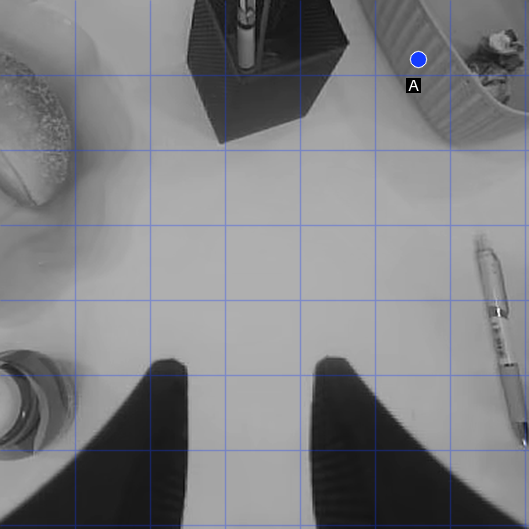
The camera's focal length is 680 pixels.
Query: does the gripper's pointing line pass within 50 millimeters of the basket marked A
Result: no
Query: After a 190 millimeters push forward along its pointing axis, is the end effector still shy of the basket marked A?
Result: yes
